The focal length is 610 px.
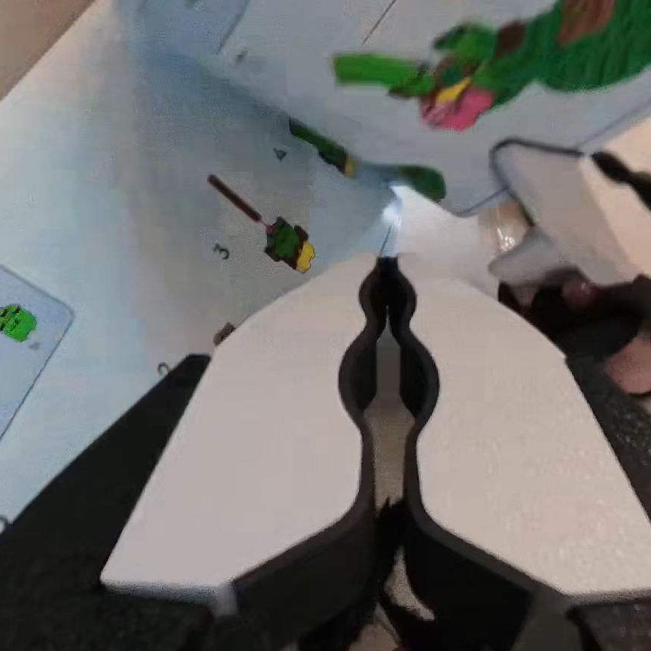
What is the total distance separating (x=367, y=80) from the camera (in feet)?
0.489

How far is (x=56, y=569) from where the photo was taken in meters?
0.069

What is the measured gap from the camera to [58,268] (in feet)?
0.500

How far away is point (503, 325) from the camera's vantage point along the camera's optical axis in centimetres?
10.0

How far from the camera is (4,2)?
0.529ft

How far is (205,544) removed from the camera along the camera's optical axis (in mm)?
70

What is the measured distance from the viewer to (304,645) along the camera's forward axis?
0.173 meters

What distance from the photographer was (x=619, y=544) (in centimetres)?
6.6

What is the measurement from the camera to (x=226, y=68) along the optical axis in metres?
0.158

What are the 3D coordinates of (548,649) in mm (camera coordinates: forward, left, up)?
(57, -22, -31)
